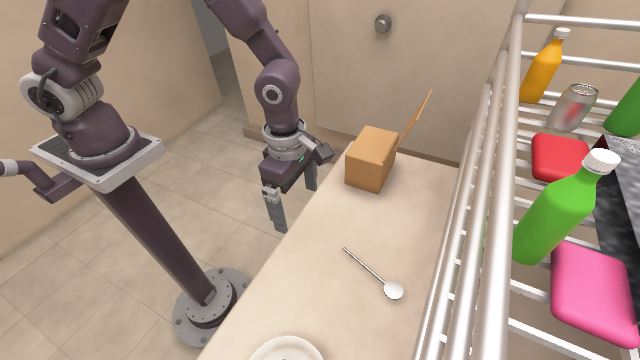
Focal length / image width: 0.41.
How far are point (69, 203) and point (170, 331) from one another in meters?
1.19

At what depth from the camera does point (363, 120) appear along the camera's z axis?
5.230 ft

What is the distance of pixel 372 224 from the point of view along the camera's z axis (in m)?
0.74

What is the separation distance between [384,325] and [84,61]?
69.5cm

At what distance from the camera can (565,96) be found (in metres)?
0.55

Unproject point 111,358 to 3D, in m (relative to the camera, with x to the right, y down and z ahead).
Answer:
(-0.889, 0.761, 1.181)

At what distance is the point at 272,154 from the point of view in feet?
1.45

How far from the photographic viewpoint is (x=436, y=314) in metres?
0.35

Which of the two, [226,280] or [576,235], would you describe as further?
[226,280]

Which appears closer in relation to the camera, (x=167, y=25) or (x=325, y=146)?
(x=325, y=146)

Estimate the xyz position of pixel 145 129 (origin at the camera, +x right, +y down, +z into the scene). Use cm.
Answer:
(-130.5, -37.8, 207.1)

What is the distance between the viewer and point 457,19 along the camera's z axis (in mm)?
1082

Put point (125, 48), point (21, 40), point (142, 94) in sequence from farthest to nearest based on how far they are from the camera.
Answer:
point (142, 94)
point (125, 48)
point (21, 40)

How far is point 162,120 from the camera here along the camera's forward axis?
2171 millimetres

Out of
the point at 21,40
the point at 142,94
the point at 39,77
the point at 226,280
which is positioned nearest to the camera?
the point at 39,77

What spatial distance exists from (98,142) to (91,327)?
124.1 centimetres

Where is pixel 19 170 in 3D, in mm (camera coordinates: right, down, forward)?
(-535, -17, 493)

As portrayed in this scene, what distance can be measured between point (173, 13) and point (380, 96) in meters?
1.67

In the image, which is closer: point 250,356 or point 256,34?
point 256,34

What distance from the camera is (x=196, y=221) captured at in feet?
5.53

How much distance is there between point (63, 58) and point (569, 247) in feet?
2.54

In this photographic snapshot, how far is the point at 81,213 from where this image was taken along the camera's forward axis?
69.93 inches

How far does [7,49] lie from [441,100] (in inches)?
82.94
